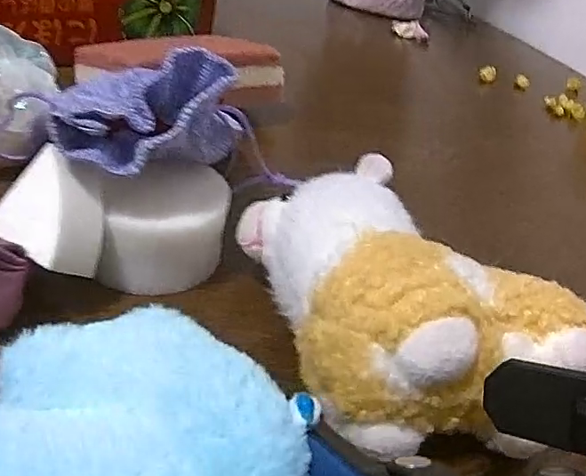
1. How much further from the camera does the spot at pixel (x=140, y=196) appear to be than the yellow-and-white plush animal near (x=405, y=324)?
~0.058 metres
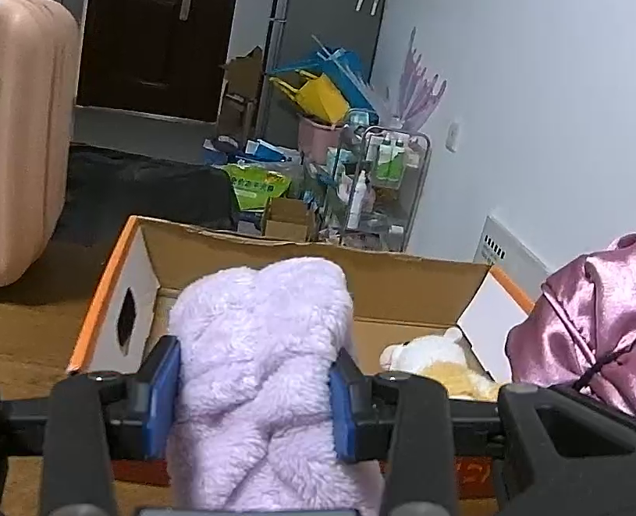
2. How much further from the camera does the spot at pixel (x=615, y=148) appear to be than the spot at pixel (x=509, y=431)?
~0.960 metres
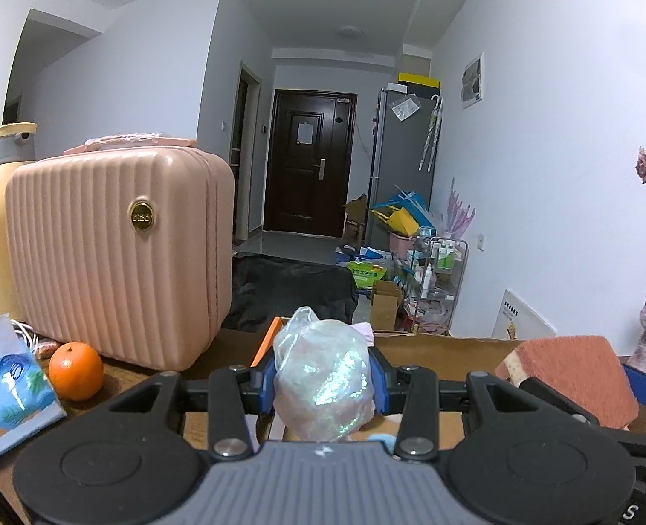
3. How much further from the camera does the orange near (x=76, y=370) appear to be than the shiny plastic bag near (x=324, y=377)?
~0.101 metres
